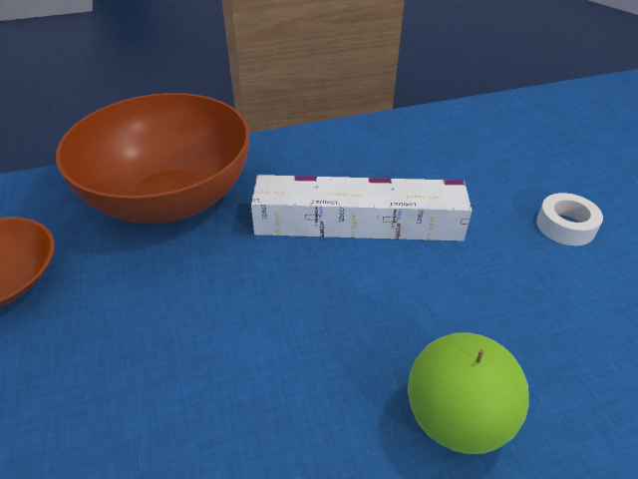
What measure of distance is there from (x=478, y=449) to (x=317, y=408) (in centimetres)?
10.8

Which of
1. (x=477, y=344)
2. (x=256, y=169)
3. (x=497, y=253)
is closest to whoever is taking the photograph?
(x=477, y=344)

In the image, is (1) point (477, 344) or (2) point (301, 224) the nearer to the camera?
(1) point (477, 344)

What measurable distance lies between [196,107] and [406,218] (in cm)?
25.2

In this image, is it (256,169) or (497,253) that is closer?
(497,253)

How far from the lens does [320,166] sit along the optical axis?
1.837ft

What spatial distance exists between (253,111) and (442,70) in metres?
0.84

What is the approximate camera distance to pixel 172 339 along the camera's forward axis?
1.304 ft

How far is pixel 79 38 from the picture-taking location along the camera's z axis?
225.6 centimetres

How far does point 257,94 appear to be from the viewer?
160.3 centimetres

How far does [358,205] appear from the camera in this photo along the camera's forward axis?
1.489 ft

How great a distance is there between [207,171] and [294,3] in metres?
1.08

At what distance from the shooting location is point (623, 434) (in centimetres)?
34.4

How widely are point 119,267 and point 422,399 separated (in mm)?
282

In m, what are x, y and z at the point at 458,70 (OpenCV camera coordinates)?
(0.545, -0.662, 2.046)

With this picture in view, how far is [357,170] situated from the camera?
1.820 ft

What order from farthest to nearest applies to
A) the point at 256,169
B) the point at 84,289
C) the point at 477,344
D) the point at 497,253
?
1. the point at 256,169
2. the point at 497,253
3. the point at 84,289
4. the point at 477,344

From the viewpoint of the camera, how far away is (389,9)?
155.0 cm

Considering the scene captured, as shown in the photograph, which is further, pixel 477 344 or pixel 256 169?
pixel 256 169

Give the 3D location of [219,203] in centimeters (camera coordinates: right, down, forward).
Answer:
(-9.8, -3.6, 51.5)

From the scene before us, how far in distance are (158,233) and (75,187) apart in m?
0.08

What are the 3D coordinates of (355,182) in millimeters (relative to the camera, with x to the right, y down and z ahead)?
(33, -52, 478)

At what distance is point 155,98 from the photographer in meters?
0.54
